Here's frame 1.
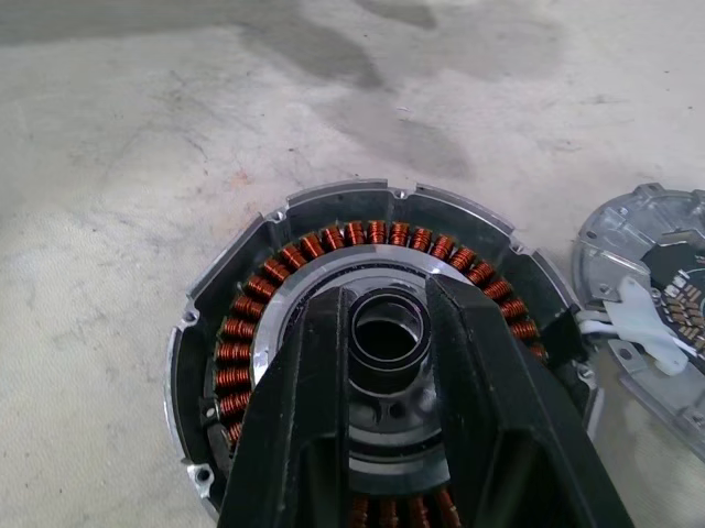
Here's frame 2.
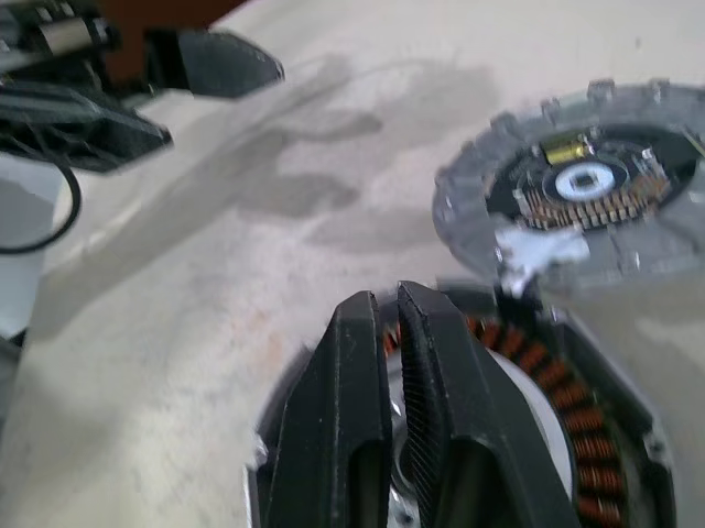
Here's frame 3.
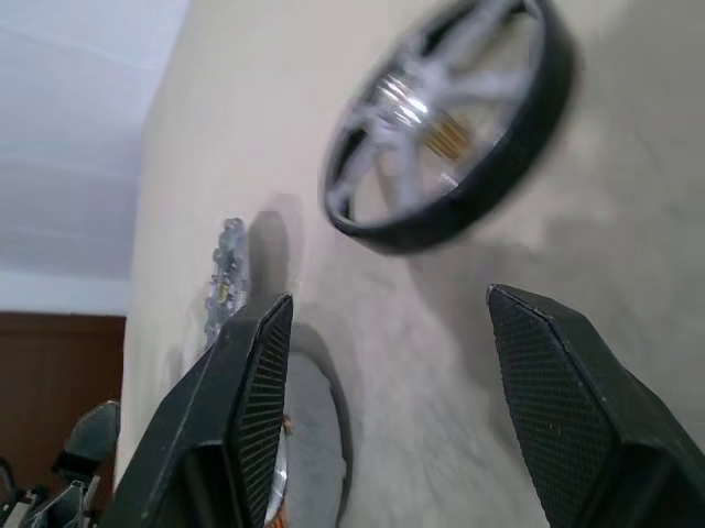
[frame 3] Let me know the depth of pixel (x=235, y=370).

68 millimetres.

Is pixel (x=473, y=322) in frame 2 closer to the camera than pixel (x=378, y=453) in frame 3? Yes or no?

Yes.

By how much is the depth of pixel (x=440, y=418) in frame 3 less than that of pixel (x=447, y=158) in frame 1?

23 millimetres.

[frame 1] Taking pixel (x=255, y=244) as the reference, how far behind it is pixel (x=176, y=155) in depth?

36 millimetres.

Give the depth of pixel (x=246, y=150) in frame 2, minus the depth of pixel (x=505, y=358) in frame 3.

162 millimetres.

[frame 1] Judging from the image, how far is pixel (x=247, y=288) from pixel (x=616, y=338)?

85 millimetres.

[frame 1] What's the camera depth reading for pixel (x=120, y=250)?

126 millimetres.

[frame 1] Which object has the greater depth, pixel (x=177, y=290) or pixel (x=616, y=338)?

Pixel (x=177, y=290).

